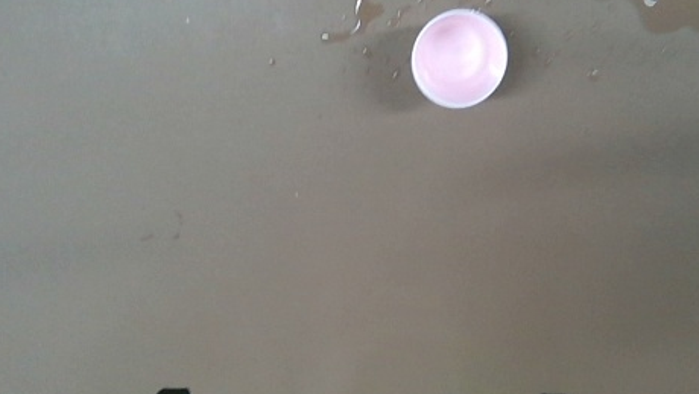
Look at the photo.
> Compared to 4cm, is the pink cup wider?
Yes.
